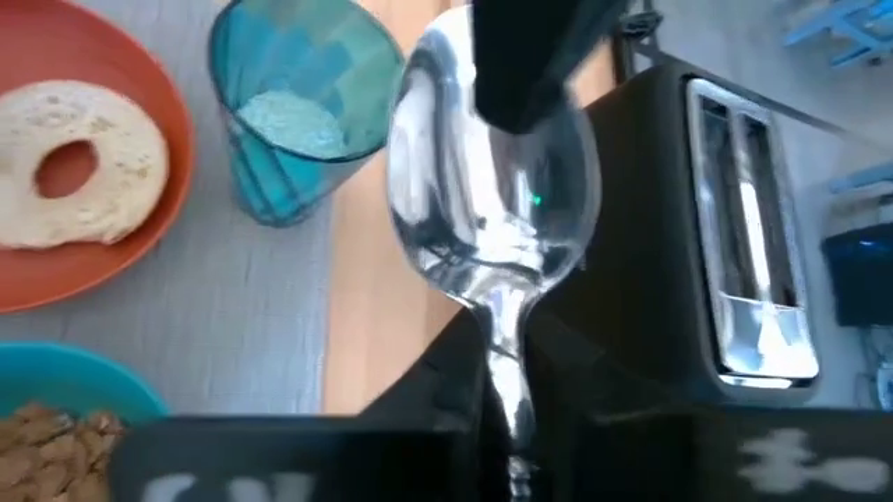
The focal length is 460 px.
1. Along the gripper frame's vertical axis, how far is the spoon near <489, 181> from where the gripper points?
up by 3.5 cm
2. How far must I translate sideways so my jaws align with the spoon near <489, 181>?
left by 0.1 cm
